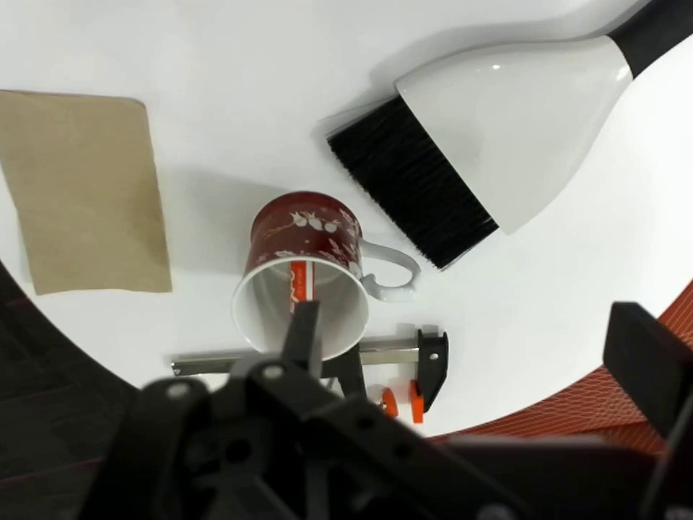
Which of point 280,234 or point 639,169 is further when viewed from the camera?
point 639,169

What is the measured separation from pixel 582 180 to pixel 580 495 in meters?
0.372

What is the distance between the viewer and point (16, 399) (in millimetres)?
1518

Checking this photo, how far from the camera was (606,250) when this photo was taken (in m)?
0.448

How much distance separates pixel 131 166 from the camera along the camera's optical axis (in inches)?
15.46

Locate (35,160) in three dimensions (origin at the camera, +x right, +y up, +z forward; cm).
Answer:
(-22.3, 7.1, 38.7)

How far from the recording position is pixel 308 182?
405 millimetres

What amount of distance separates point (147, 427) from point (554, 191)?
0.355m

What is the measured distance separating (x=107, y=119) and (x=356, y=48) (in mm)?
179

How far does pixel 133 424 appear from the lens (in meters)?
0.099

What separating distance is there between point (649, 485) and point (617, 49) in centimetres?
32.8

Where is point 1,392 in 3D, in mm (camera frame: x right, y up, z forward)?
(-960, -369, 1501)

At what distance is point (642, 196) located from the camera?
0.419 metres

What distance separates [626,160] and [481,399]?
0.276m

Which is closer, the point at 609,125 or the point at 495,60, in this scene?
the point at 495,60

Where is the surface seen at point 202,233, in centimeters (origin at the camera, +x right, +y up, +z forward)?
(-11.5, 2.1, 42.7)

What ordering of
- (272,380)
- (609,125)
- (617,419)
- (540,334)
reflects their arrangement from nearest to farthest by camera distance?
1. (272,380)
2. (609,125)
3. (540,334)
4. (617,419)

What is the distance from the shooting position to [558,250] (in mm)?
446

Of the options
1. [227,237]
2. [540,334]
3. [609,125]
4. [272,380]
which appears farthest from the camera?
[540,334]

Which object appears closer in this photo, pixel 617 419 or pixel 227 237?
pixel 227 237

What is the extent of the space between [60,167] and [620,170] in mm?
420

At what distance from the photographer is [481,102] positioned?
347mm

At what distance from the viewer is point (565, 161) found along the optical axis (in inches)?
14.67
